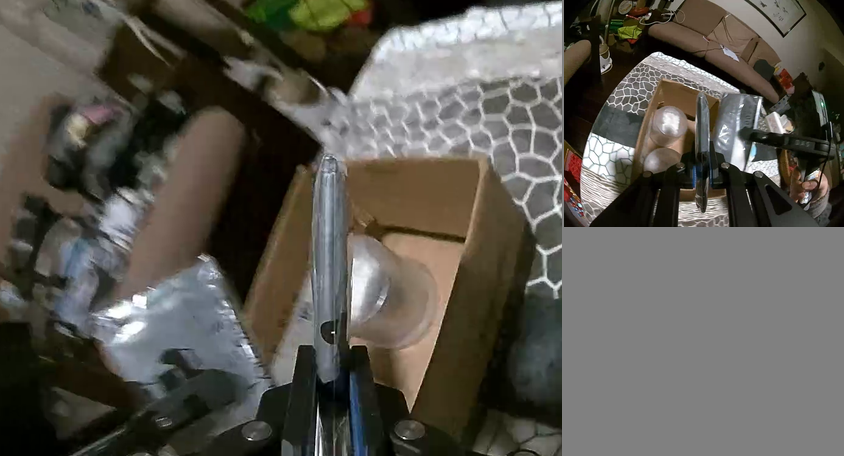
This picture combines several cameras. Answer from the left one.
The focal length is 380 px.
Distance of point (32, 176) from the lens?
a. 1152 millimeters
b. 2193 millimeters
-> a.
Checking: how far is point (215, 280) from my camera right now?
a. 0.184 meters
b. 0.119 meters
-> a.
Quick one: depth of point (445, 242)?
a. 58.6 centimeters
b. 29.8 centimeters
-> b.
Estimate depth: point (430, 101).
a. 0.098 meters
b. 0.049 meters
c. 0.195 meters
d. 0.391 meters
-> d.
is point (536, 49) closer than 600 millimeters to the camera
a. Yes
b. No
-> a.
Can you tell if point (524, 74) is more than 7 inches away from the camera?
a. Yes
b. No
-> a.
